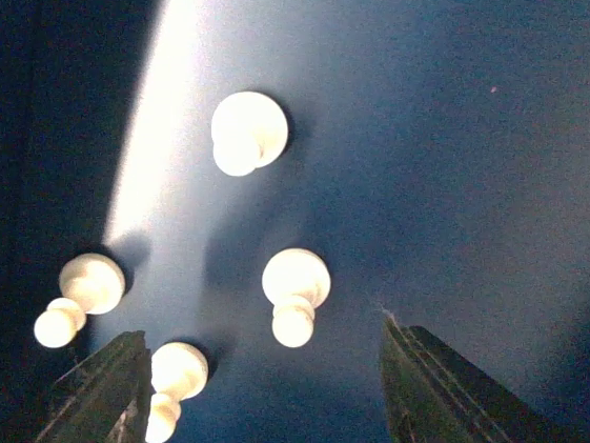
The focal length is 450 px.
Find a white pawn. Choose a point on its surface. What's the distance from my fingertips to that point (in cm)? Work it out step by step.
Where the fingertips would meet: at (274, 355), depth ≈ 9.5 cm
White pawn: at (90, 277), depth ≈ 11.0 cm
Ahead = object depth - fingertip depth = 11.0 - 9.5 = 1.5 cm
Right of the fingertips ≈ -4.4 cm
Down from the fingertips ≈ -1.4 cm
Distance = sqrt(ahead^2 + right^2 + down^2) = sqrt(1.5^2 + (-4.4)^2 + (-1.4)^2) = 4.9 cm
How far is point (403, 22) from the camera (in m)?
0.088
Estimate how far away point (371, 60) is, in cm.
9.1
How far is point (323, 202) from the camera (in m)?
0.103
